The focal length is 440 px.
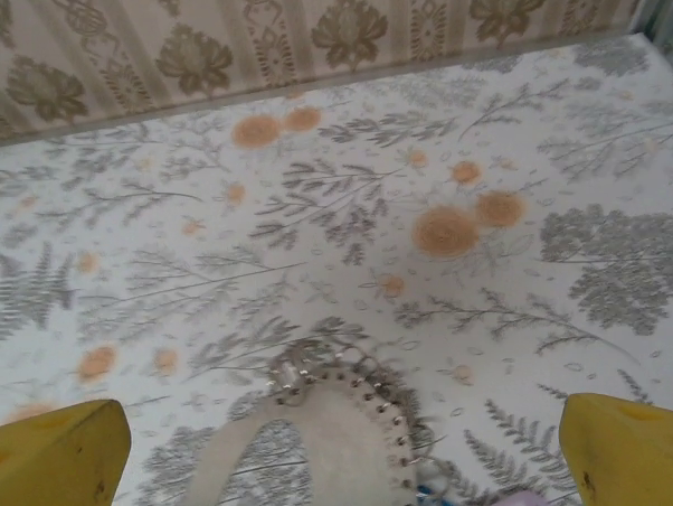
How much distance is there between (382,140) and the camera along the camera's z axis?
343mm

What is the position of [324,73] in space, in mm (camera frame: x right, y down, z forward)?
(-11, -172, 417)

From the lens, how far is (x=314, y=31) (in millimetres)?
383

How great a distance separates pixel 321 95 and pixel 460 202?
0.16 meters

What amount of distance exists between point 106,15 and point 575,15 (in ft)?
1.35

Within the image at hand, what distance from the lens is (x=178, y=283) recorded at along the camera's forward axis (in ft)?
0.97

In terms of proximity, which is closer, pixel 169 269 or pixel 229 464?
pixel 229 464

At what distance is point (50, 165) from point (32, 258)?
0.10 metres

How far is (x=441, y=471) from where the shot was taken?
0.22 m

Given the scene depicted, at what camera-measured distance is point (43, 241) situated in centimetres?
33.2

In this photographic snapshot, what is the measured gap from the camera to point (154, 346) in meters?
0.27

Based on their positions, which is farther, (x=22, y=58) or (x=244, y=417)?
(x=22, y=58)

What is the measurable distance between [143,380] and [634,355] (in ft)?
0.92

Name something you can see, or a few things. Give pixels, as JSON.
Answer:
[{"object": "keyring", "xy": [358, 430]}]

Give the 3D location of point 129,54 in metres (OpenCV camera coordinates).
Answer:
(-0.182, -0.174, 0.380)

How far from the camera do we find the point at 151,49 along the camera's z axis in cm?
37.9

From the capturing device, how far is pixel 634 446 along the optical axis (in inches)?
2.82

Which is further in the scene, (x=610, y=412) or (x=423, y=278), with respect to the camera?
(x=423, y=278)
